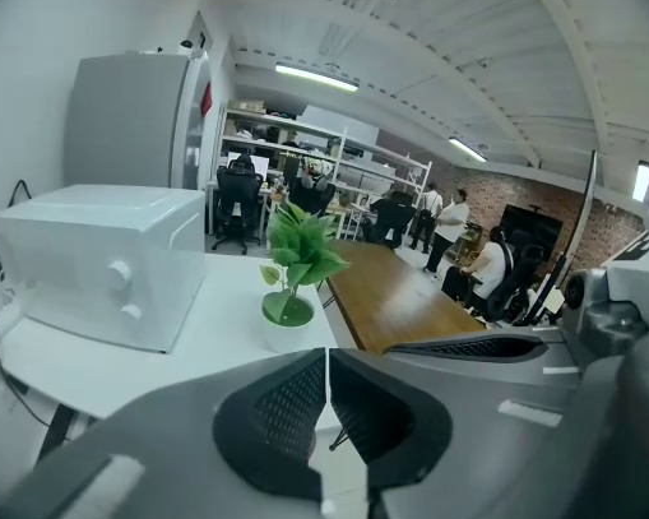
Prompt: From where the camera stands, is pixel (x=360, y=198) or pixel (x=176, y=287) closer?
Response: Should be pixel (x=176, y=287).

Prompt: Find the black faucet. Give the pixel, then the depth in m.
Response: The camera can't see the black faucet from here.

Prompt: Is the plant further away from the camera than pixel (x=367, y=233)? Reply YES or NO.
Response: NO

